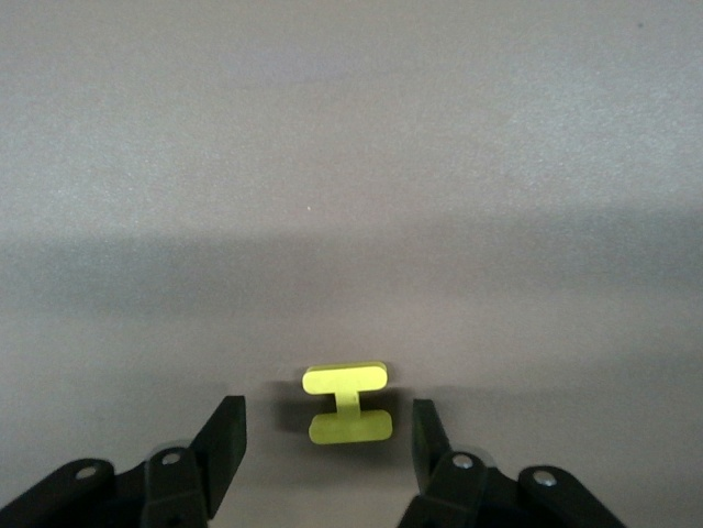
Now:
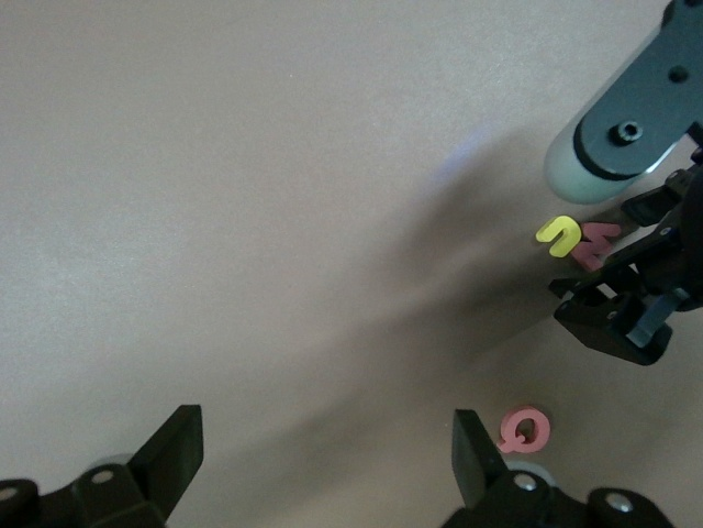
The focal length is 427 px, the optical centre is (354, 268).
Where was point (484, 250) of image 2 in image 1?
out of view
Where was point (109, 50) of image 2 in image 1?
[43, 55]
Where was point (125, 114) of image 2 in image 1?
[35, 165]
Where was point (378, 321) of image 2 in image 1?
out of view
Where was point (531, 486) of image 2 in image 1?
on the gripper
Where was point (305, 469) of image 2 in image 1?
out of view
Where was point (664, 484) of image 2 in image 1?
out of view
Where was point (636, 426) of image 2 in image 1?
out of view
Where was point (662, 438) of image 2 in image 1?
out of view
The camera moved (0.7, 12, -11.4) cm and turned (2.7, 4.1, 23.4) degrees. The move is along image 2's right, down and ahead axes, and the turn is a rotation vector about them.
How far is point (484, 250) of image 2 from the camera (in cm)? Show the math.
Match in image 1: out of view, so can't triangulate
Estimated depth ≈ 28.9 cm
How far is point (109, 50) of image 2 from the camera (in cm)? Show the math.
Match in image 1: (43, 55)
Lens distortion: small
Without the rotation = (43, 55) rotated by (-2.7, -4.1, -23.4) degrees = (-60, 219)
Disparity in x = -60 − 109 = -169 px
Pixels from centre = -60 − 354 = -414 px
Depth = (focal length × move right − pixels from centre × move ahead) ÷ disparity = (427 × 0.7 − (-414) × (-11.4)) ÷ (-169) = (298.9 − 4719.6) ÷ (-169) = -4420.7 ÷ (-169) = 26.2 cm
